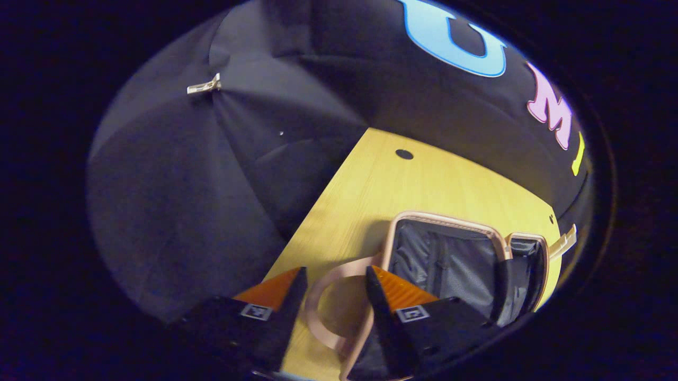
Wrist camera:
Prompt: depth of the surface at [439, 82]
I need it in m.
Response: around 0.308 meters

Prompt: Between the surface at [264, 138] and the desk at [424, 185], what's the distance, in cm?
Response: around 45.2 centimeters

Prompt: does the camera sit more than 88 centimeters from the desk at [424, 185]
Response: no

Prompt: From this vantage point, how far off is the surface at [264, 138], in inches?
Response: around 17.0 inches

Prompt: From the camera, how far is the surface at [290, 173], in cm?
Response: around 52.4 centimeters

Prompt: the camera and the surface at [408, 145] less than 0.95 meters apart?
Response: yes

